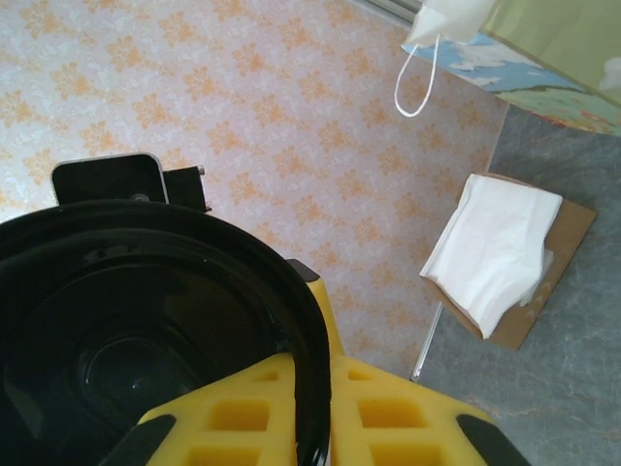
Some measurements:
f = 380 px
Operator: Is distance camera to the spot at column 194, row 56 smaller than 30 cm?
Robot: No
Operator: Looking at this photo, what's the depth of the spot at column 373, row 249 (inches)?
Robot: 29.2 in
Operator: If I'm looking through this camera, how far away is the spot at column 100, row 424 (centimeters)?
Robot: 9.7 cm
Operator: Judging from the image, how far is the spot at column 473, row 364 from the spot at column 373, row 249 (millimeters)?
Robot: 270 mm
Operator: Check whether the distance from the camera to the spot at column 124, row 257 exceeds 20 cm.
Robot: No
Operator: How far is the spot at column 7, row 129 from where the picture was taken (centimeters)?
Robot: 58.0 cm
